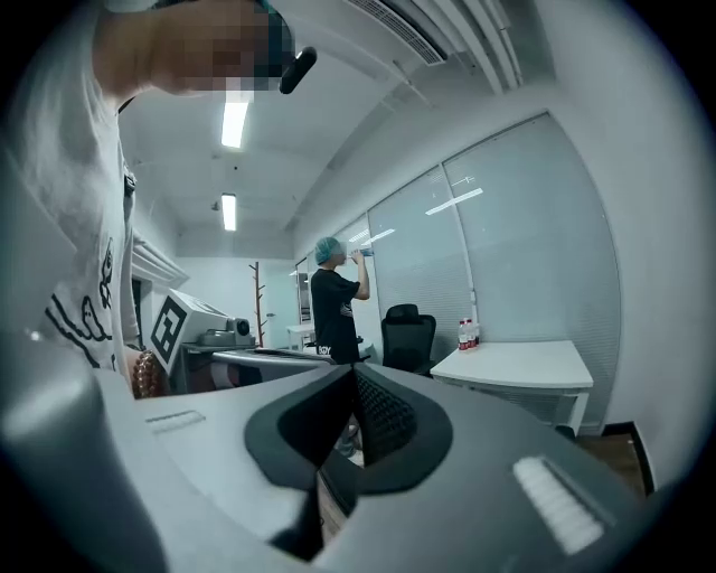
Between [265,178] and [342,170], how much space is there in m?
1.271

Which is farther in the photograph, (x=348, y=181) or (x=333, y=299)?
(x=348, y=181)

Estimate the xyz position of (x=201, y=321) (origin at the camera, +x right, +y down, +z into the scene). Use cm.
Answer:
(-14.5, 3.4, 12.3)

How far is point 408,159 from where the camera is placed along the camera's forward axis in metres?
1.510

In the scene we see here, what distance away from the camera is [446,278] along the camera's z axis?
4.357 feet

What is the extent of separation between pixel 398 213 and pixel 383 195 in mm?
353

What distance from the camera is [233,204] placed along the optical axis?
79.44 inches

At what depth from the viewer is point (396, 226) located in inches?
67.96

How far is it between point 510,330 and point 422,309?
763mm

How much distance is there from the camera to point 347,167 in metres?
2.367

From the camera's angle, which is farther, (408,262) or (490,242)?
(408,262)

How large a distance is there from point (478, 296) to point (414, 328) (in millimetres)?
558

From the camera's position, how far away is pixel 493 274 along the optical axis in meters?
1.028

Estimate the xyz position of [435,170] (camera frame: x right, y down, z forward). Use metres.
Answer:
(0.723, -1.062, 1.314)

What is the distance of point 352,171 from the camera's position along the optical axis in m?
2.258

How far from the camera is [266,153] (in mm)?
1814

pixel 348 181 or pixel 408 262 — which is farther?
pixel 348 181

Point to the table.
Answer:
[520, 364]
